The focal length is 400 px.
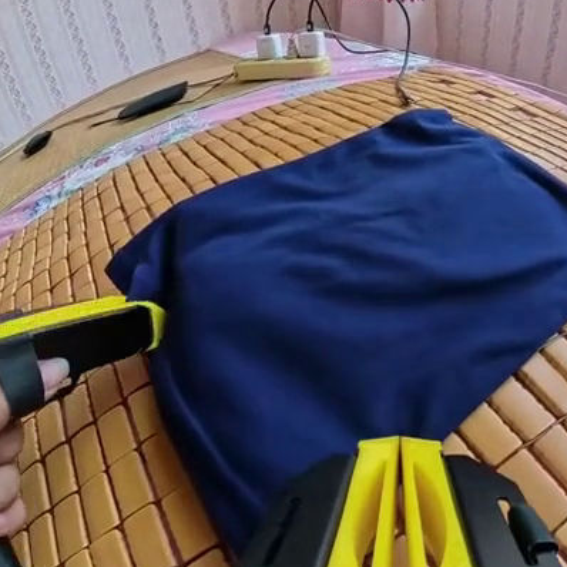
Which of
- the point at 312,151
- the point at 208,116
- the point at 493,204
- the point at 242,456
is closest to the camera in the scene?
the point at 242,456

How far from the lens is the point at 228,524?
0.140 meters

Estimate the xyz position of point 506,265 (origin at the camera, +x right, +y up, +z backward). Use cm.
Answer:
(11.5, 1.6, -19.6)

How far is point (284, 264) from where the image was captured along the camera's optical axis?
20.7cm

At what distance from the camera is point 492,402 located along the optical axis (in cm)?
15.8

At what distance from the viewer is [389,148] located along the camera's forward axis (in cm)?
27.0

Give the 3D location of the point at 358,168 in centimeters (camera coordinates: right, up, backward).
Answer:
(4.4, 7.6, -26.3)

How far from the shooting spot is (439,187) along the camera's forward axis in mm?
238

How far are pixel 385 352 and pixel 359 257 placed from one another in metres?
0.055

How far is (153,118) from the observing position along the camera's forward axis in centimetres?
70.2

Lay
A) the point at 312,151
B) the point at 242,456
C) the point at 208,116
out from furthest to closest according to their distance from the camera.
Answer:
the point at 208,116, the point at 312,151, the point at 242,456

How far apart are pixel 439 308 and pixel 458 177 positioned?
10.5 centimetres

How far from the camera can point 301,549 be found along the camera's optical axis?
0.068 metres

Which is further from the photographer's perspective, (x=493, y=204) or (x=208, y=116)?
(x=208, y=116)

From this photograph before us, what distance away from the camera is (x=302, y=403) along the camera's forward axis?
165mm

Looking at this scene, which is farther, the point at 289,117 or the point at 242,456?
the point at 289,117

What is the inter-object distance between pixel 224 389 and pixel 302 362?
36mm

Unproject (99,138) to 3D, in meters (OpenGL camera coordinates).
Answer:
(-0.339, 0.280, -0.724)

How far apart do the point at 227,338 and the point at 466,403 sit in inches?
4.44

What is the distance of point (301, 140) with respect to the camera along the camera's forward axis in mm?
439

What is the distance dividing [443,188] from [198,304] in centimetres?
15.5

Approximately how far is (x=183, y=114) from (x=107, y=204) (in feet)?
0.933

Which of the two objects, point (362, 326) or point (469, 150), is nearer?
point (362, 326)
